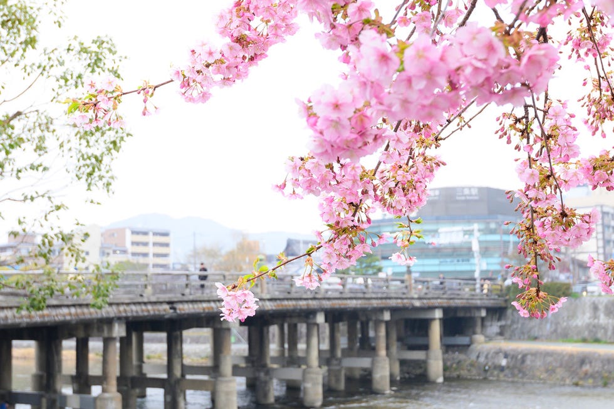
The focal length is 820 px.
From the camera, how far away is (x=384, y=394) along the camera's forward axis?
25.4 meters

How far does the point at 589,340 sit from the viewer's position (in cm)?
3347

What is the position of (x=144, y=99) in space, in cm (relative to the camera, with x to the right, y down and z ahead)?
(-85, -55, 425)

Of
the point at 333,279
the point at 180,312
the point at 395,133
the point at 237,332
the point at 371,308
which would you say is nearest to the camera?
the point at 395,133

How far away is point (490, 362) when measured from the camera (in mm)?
30844

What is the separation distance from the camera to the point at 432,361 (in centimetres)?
2902

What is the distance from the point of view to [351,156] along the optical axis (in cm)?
277

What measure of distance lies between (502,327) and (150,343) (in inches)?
856

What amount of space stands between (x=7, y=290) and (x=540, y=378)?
20495mm

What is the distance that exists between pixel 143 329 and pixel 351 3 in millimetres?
20074

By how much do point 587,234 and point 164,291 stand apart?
15.5m

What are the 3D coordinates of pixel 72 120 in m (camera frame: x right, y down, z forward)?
(-1.24, -0.44, 4.31)

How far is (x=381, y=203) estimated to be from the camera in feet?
14.5

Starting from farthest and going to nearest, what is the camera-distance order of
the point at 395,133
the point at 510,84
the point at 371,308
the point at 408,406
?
the point at 371,308, the point at 408,406, the point at 395,133, the point at 510,84

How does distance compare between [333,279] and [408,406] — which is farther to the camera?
[333,279]

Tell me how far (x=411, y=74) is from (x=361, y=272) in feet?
144

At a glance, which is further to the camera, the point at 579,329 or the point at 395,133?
the point at 579,329

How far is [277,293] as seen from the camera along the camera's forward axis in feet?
70.6

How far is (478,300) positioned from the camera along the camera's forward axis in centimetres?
3416

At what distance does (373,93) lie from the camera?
238 centimetres

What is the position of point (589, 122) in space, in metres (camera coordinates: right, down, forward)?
(1.78, -0.52, 5.14)

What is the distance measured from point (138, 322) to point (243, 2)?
720 inches

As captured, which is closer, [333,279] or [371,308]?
[371,308]
